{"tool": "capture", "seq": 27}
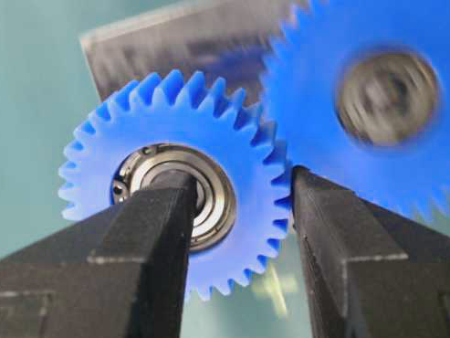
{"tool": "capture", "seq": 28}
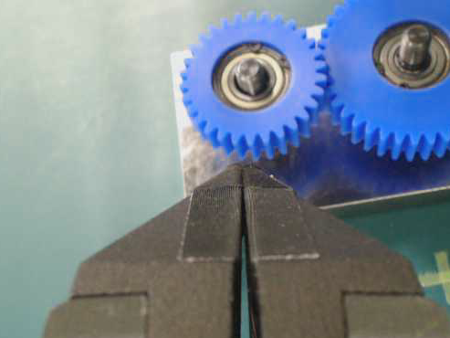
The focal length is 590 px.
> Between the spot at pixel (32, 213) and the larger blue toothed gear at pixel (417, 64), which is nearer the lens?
The larger blue toothed gear at pixel (417, 64).
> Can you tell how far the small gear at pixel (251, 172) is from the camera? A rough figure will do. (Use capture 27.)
166 mm.
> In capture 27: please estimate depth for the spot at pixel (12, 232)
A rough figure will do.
298 mm.
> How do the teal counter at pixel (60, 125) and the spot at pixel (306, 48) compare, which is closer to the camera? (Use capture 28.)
The spot at pixel (306, 48).
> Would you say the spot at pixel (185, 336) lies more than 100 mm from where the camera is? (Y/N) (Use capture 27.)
Y.
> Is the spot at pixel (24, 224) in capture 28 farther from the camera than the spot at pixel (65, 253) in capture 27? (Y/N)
Y.
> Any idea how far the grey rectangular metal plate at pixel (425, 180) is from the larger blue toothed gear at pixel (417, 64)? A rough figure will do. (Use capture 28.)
56 mm.
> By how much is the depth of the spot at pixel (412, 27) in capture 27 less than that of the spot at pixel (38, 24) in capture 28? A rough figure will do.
165 mm.
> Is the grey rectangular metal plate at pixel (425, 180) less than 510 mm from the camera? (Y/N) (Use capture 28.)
Y.
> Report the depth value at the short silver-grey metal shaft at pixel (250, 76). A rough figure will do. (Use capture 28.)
234 mm.
